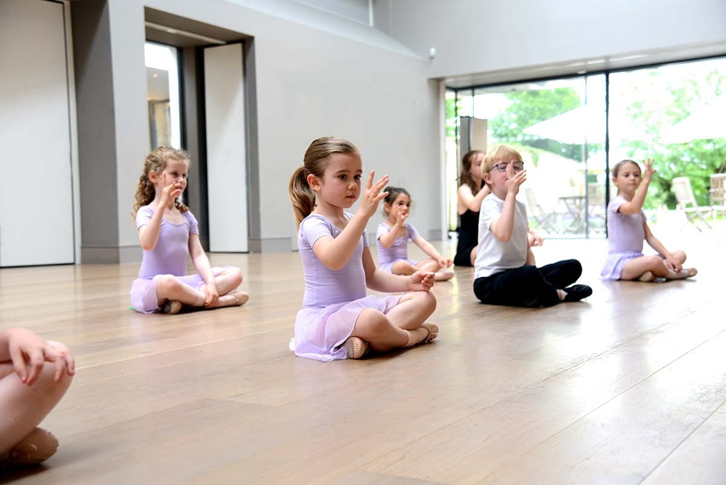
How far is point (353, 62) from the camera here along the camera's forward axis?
34.3 feet

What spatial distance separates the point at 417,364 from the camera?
2.10m

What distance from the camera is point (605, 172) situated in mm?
12008

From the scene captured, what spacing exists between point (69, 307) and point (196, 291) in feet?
2.29

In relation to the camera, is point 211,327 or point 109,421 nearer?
point 109,421

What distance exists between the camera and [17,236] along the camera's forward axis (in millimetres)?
7195

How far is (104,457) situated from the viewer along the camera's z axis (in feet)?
4.32

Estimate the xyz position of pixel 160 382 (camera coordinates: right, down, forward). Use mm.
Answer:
(-520, 361, 1933)

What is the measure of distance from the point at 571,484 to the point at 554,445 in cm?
19

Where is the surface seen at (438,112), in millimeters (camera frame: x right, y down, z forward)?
(1245, -2133, 12336)

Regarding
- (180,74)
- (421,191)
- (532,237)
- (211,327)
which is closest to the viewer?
(211,327)

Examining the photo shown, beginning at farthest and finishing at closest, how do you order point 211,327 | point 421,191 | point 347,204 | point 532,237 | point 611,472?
point 421,191 > point 532,237 > point 211,327 > point 347,204 > point 611,472

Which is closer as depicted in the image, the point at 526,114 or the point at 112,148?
the point at 112,148

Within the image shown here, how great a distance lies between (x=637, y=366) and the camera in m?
1.97

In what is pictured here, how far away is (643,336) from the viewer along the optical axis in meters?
2.47

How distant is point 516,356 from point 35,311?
244 centimetres

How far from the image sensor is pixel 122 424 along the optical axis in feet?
5.04

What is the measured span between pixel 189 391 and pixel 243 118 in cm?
767

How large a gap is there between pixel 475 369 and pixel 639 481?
90 cm

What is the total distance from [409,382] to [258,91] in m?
7.58

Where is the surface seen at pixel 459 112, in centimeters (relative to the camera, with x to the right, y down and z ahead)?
(167, -225, 1301)

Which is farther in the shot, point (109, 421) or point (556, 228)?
point (556, 228)

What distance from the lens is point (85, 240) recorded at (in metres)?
7.62
